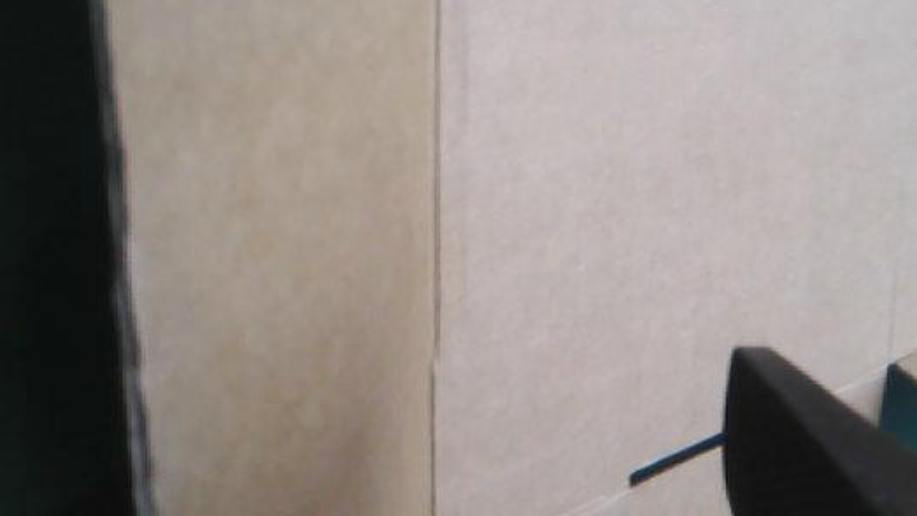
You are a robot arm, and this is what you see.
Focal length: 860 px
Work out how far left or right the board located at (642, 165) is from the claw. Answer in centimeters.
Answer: right: 3.5 cm
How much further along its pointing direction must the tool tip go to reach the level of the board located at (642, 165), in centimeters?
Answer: approx. 9.9 cm
